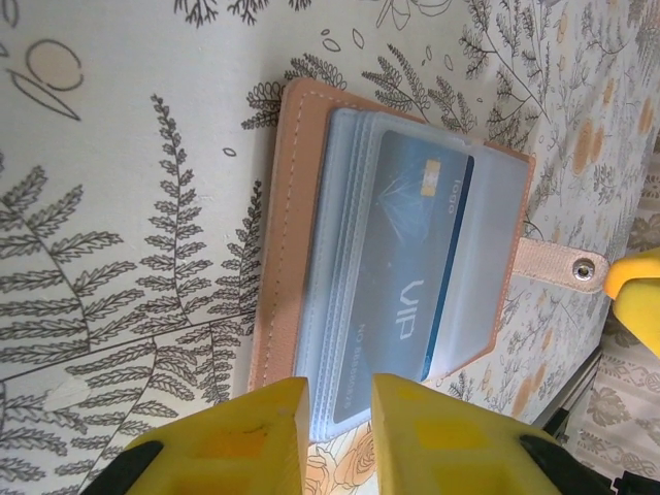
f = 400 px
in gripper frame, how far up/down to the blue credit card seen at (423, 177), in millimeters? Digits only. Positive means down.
-38
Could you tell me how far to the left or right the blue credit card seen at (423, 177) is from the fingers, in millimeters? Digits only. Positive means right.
25
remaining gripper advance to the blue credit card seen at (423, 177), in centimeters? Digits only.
4.8
